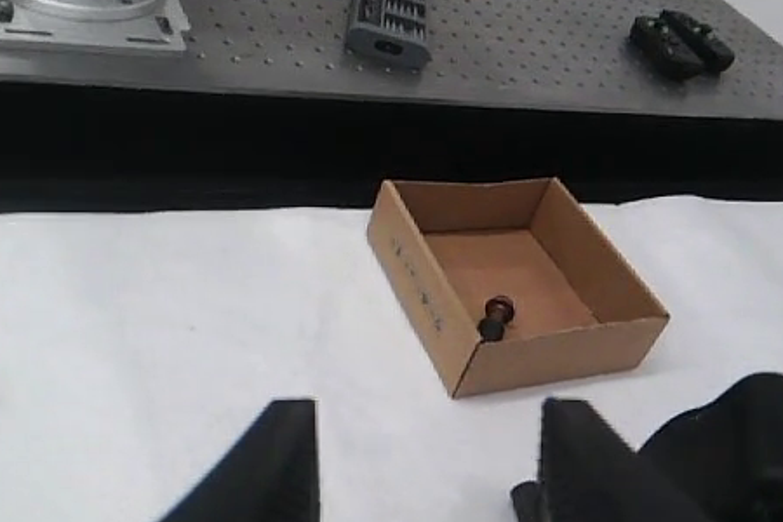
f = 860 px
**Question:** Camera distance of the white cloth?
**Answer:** 44.8 cm

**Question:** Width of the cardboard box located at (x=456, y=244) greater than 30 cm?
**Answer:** No

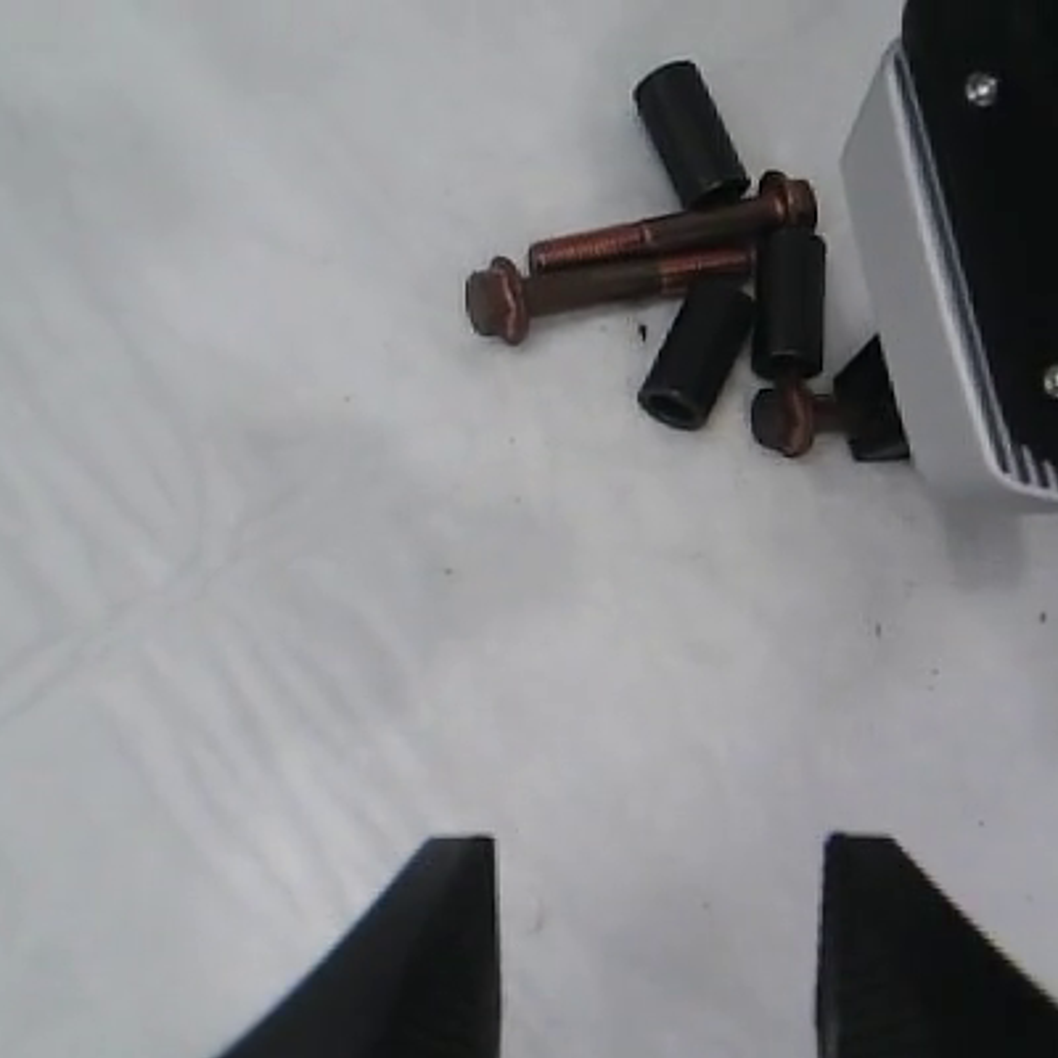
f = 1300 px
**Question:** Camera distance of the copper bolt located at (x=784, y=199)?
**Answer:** 32.6 cm

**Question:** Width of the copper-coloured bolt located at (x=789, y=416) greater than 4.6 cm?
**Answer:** No

